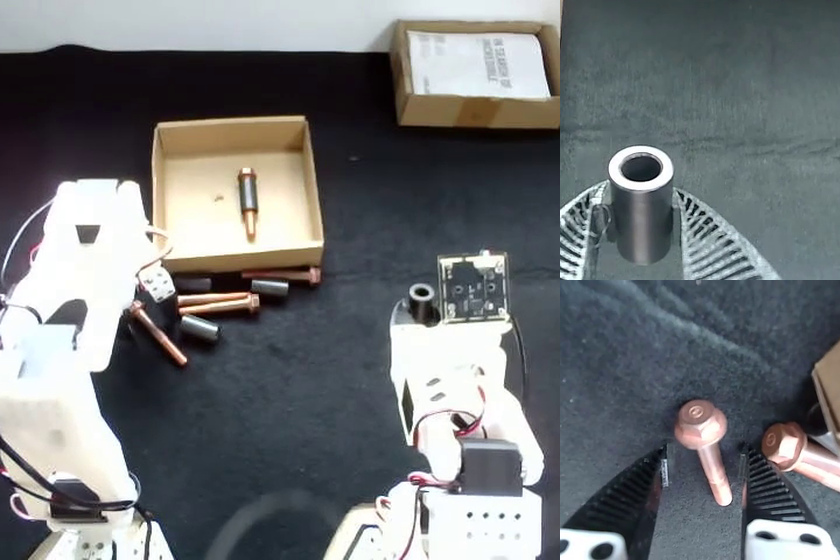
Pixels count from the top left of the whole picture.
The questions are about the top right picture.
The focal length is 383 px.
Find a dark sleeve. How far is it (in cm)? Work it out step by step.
Pixel: (641, 205)
Opposite edges: (611, 204), (671, 205)
Span in pixels = sqrt((671 - 611)^2 + (205 - 204)^2) = 60 px
Actual span ≈ 1.8 cm
Depth = focal length * actual span / span in pixels = 383 * 1.8 / 60 = 11.5 cm
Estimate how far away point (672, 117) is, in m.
0.271
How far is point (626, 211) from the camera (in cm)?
11.4
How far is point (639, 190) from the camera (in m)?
0.107
